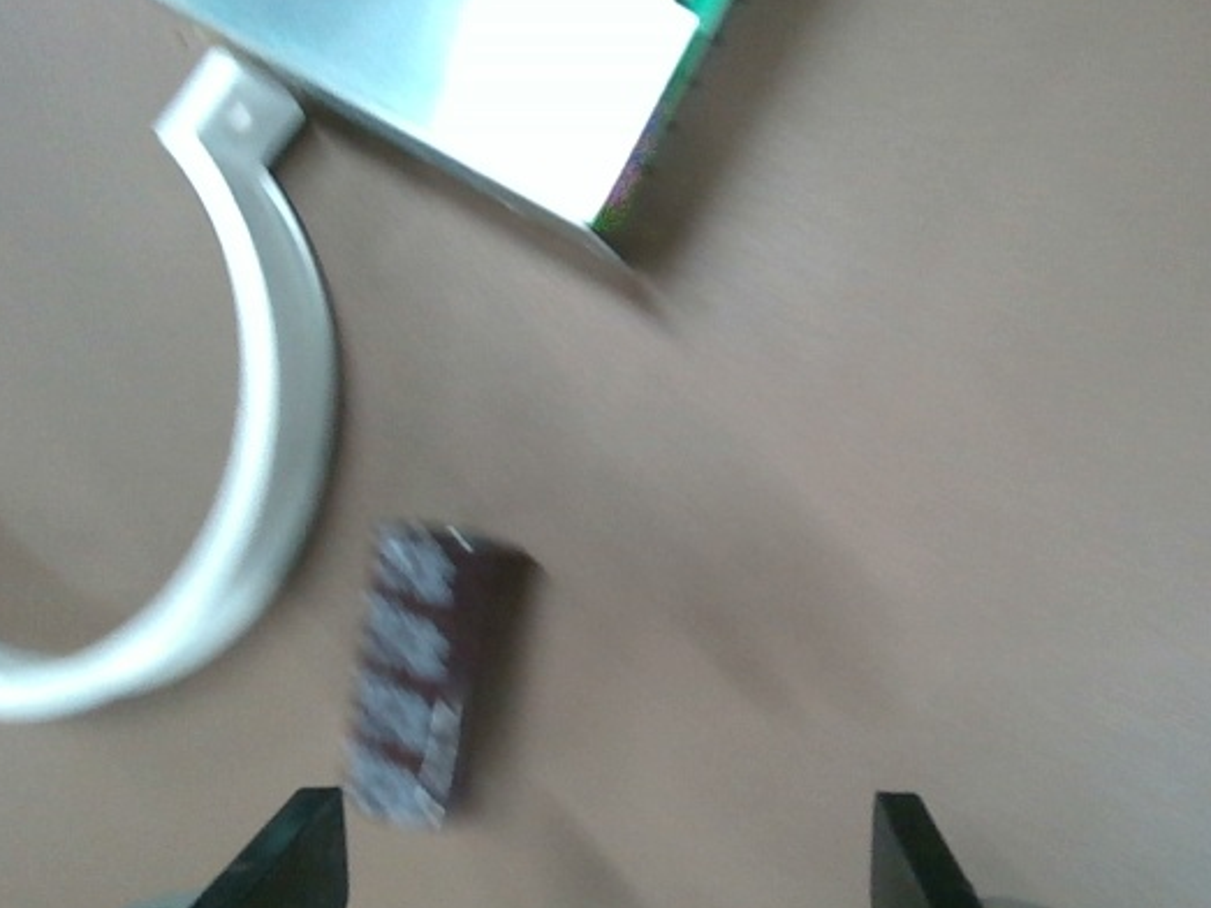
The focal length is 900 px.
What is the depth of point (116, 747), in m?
0.238
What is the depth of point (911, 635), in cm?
19.4
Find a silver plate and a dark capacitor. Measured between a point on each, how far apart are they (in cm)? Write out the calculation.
Silver plate: pixel (450, 52), depth: about 17.7 cm
Dark capacitor: pixel (427, 665), depth: about 19.1 cm
Offset across the image: about 12.4 cm
Depth offset = 19.1 - 17.7 = 1.4 cm
Straight-line distance = sqrt(offset across the image^2 + depth offset^2) = sqrt(12.4^2 + 1.4^2) = 12.5 cm
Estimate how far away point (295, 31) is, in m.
0.183
